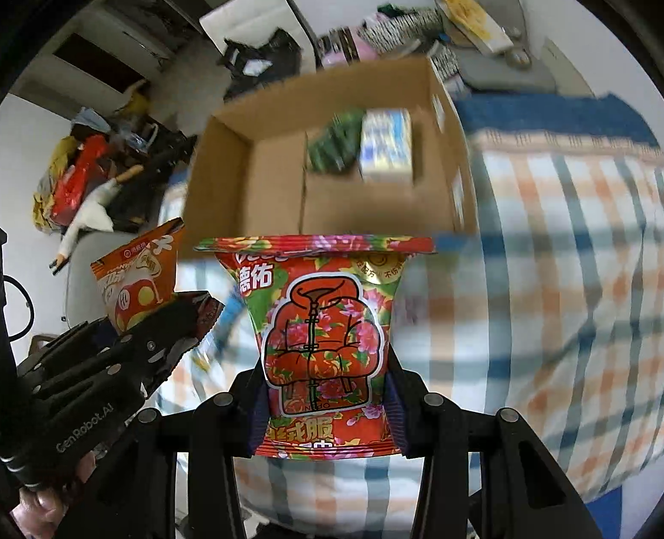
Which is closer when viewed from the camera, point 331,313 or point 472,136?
point 331,313

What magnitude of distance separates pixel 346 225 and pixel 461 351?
0.694 feet

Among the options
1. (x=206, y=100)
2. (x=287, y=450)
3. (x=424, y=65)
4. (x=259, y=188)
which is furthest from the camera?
(x=206, y=100)

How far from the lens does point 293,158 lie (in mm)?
384

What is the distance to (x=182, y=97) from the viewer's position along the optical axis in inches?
78.07

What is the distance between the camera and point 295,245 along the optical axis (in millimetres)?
88

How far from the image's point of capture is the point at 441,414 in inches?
2.60

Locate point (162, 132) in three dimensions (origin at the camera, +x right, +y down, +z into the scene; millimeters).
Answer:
(-1334, -1102, 1549)

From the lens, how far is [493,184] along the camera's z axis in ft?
0.94

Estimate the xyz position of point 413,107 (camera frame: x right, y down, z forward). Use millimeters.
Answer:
(126, -250, 336)

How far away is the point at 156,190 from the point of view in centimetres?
157.7

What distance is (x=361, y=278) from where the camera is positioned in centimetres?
9.5

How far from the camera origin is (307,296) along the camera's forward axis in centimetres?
9.4

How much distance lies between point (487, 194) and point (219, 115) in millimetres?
408

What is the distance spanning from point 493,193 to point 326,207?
22.6 cm

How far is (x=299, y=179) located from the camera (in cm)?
37.3

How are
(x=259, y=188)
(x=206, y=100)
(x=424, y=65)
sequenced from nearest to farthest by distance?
(x=424, y=65) → (x=259, y=188) → (x=206, y=100)

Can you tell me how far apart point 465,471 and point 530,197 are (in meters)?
0.35

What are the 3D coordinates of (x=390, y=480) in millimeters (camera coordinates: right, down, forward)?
(80, 278, 258)

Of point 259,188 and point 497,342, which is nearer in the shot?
point 497,342

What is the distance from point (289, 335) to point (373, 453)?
6.5 centimetres

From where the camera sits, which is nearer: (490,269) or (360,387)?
(360,387)

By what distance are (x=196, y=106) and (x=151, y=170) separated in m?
0.90
